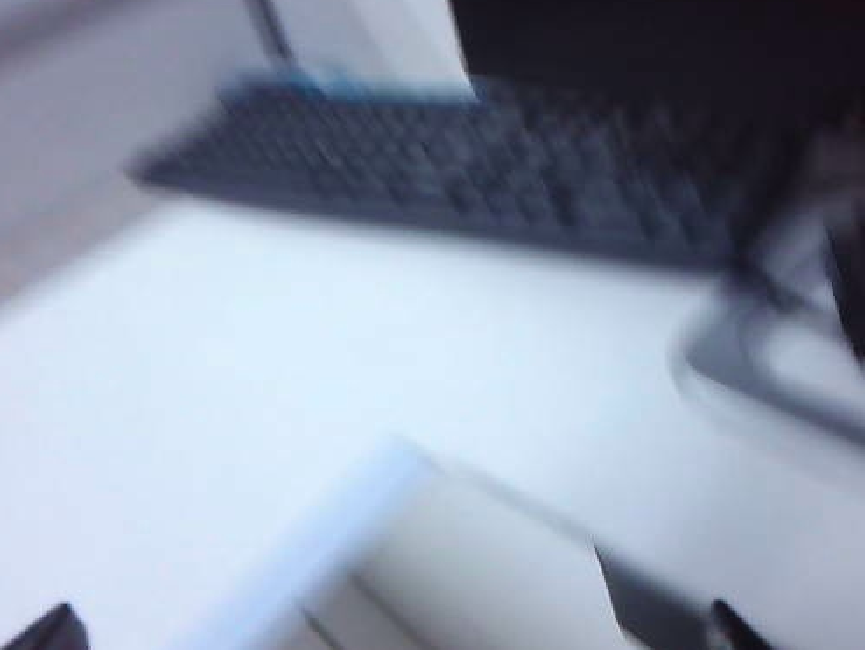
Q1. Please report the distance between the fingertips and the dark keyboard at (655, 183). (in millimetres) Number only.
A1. 317

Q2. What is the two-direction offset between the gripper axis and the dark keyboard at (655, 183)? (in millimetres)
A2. right by 92, down by 67

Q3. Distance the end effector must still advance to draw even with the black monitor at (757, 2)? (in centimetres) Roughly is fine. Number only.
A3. 20

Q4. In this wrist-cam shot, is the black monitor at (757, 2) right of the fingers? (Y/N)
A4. Y

